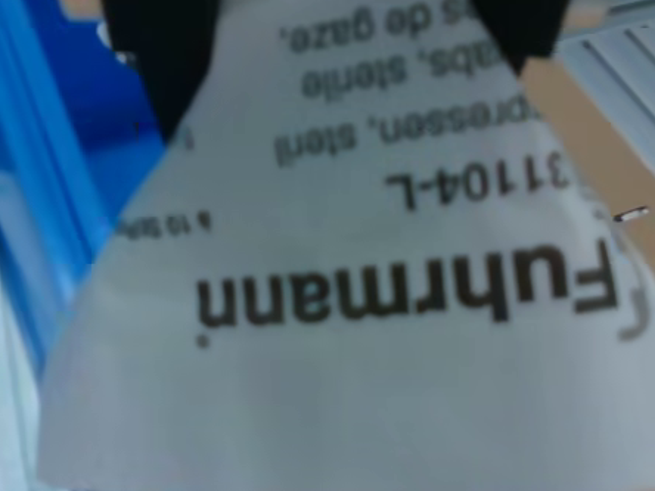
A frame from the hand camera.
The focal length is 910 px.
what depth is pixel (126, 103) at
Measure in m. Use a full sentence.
Measured from the camera, pixel (126, 103) is 0.451 m away.
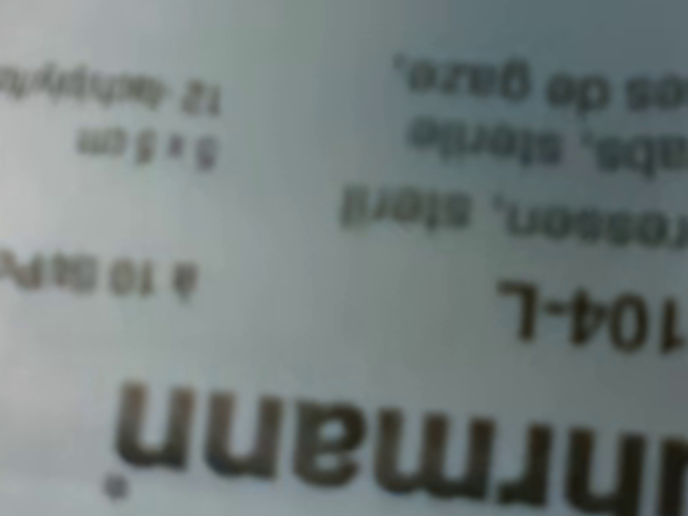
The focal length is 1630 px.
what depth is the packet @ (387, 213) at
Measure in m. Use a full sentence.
Measured from the camera, the packet @ (387, 213) is 0.081 m away.
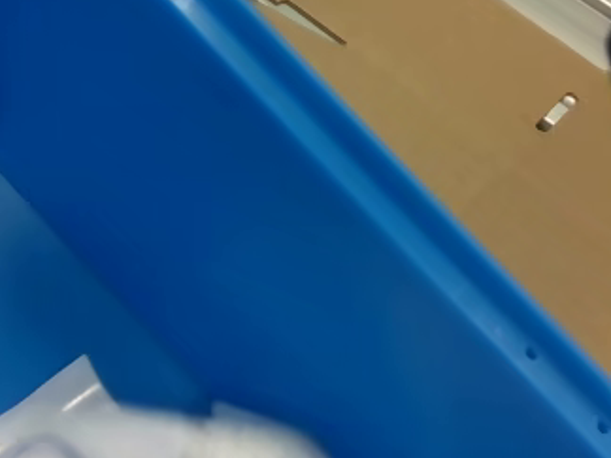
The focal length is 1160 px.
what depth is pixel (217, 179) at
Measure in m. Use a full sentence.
Measured from the camera, pixel (217, 179) is 0.270 m away.
